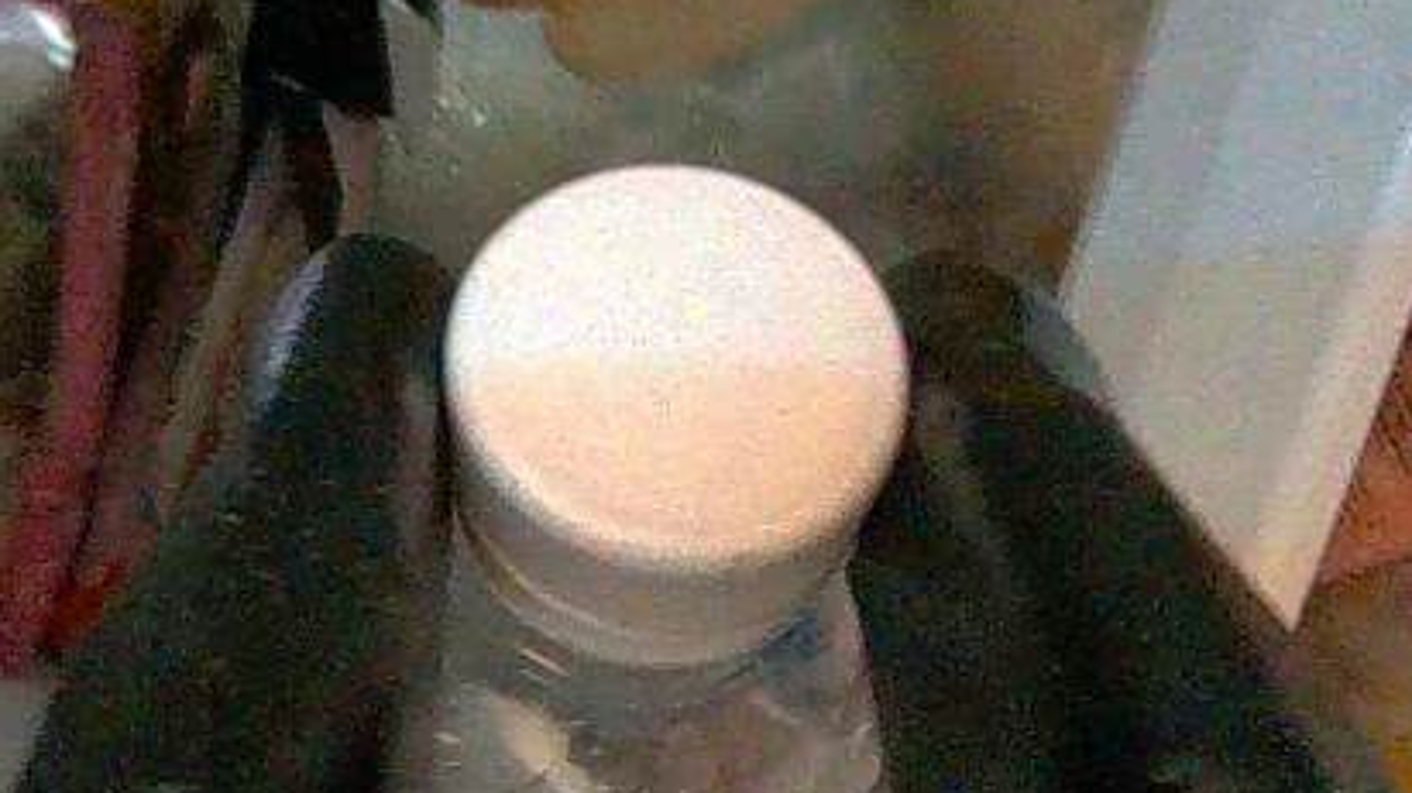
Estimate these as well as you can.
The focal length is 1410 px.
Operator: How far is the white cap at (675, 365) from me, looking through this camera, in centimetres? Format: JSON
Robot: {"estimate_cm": 8.7}
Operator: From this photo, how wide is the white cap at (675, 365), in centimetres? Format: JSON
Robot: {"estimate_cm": 2.8}
